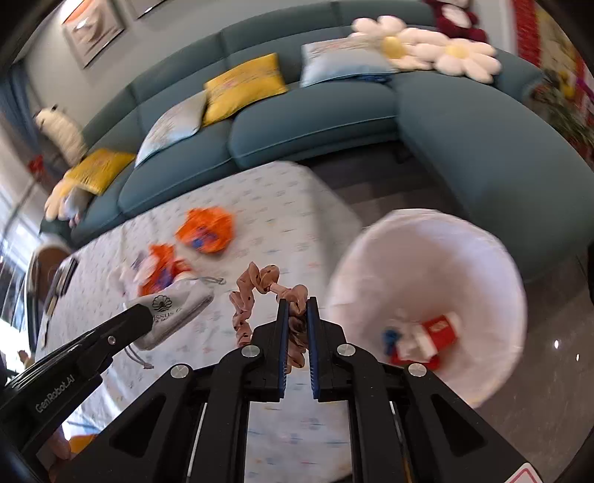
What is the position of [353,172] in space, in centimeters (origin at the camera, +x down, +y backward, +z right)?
(-37.5, -105.6, 27.0)

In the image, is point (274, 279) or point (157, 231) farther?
point (157, 231)

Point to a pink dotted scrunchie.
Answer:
(256,294)

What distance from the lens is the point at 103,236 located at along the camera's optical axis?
1.959 ft

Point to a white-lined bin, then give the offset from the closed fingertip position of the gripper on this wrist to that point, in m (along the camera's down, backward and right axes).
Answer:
(464, 260), offset (-0.020, -0.151, 0.248)

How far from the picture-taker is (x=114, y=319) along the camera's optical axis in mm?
100

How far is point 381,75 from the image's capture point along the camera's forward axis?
2.482 feet

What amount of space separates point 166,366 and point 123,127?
1729 millimetres

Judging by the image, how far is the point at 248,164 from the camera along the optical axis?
891 millimetres

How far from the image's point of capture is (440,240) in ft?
0.959

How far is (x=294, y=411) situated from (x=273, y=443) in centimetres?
5.0

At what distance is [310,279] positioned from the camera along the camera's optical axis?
0.302 meters

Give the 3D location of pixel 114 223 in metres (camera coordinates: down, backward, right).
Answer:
(-0.147, -0.993, -1.048)

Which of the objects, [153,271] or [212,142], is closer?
[153,271]

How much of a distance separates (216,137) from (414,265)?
2.944 feet

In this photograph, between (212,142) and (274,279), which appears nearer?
(274,279)

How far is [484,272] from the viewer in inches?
9.75

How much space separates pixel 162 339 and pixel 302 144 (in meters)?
0.870

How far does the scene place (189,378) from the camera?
62 millimetres
